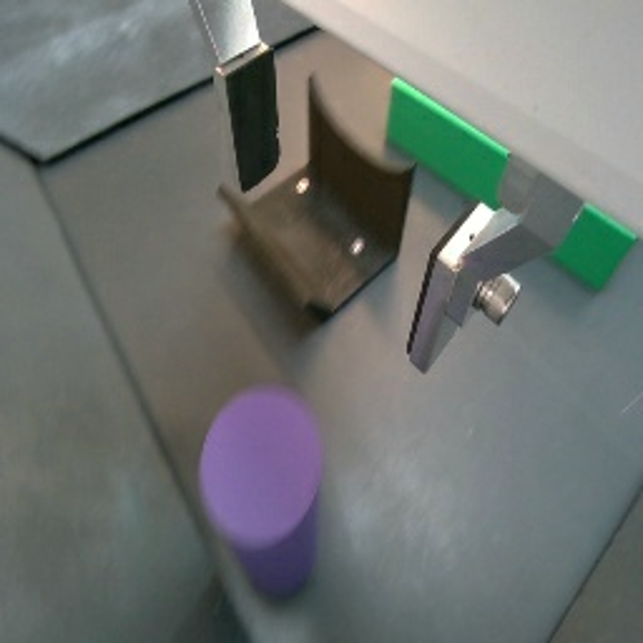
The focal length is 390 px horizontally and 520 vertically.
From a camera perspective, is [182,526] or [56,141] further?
[56,141]

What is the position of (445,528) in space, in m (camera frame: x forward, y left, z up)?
(0.245, -0.083, -0.098)

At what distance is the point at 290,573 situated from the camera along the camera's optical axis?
19.5 centimetres

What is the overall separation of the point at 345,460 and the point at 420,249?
16.2cm

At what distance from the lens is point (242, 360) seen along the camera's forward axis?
0.300m

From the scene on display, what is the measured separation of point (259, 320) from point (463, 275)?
22.8cm

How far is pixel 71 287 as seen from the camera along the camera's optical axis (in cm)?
30.8

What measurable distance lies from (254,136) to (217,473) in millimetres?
103

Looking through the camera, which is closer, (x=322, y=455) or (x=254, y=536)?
(x=254, y=536)

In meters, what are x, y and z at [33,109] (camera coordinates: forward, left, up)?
(0.392, 0.283, 0.161)

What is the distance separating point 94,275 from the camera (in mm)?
338

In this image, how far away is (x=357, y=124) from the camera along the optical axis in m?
0.429

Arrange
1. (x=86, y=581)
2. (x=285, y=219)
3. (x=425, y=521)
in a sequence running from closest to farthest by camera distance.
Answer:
(x=86, y=581) < (x=425, y=521) < (x=285, y=219)

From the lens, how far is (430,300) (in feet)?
0.387

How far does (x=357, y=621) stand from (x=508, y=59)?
0.747ft

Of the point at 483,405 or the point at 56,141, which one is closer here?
the point at 483,405

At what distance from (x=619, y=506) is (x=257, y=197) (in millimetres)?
334

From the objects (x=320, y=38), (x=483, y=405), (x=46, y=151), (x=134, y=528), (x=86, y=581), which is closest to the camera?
(x=86, y=581)

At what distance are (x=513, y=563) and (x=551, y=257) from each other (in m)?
0.205

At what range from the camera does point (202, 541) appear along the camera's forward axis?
0.243 meters

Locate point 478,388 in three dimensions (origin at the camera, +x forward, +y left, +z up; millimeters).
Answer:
(288, -121, -37)

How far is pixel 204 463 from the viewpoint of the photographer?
0.162 metres

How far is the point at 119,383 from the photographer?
0.272m
